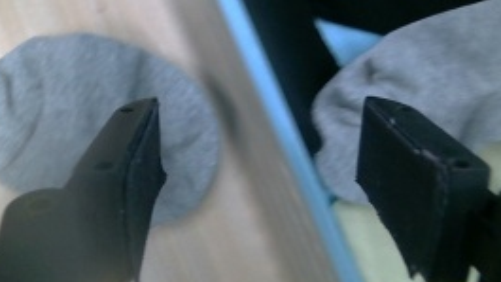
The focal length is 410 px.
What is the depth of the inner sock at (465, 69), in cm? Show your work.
Physical size ≈ 6.2 cm
Edge pixels: (451, 10), (483, 144)
Size in the image = √((483 − 451)² + (144 − 10)²) = 138 px
Depth = focal length × physical size ÷ size in the image = 410 × 6.2 ÷ 138 = 18.4 cm
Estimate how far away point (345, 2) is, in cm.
20.6
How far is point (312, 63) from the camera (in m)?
0.198
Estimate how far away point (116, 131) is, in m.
0.086
